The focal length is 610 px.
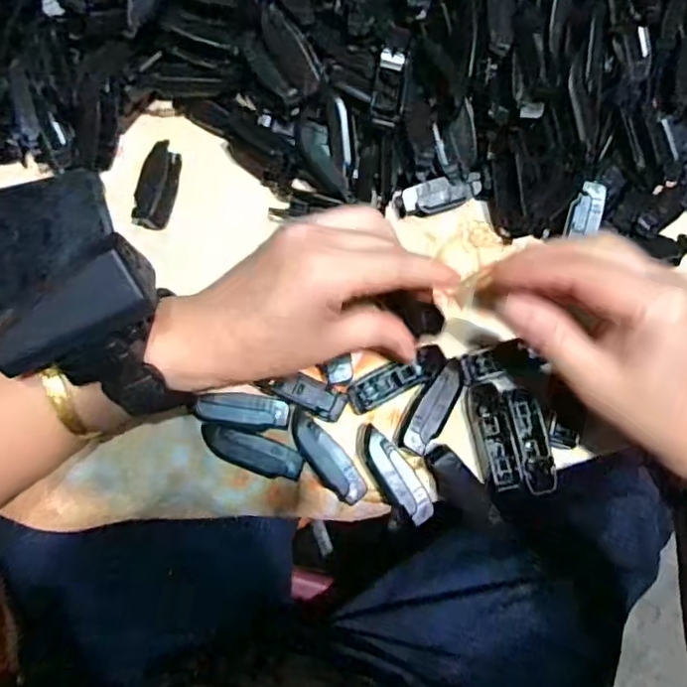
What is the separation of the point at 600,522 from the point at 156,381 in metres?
0.437

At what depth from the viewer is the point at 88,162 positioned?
347 mm

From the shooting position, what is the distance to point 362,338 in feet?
0.981

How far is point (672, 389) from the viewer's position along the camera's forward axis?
0.262m

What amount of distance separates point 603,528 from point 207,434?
0.396 metres

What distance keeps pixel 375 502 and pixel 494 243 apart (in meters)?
0.165

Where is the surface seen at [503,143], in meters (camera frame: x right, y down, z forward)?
(0.091, -0.113, 0.348)

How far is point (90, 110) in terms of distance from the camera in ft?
1.124

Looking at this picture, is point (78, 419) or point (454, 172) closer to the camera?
point (78, 419)

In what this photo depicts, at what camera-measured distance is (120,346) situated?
26.2 cm

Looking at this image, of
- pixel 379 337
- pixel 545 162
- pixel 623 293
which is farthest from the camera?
pixel 545 162

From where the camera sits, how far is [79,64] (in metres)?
0.336

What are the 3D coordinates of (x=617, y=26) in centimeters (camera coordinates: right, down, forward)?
(15.5, -17.9, 34.8)

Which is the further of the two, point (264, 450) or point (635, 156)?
point (635, 156)

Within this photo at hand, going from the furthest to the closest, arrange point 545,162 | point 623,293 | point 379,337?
1. point 545,162
2. point 379,337
3. point 623,293

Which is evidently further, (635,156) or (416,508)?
(635,156)

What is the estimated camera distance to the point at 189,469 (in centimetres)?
32.3

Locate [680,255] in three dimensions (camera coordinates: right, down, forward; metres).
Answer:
(0.195, -0.051, 0.356)

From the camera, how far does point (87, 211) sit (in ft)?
1.130

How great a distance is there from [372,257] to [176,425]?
0.138 m

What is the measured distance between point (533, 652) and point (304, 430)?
364 millimetres

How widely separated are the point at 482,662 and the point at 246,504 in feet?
1.072

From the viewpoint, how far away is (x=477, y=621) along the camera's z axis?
54.1 centimetres
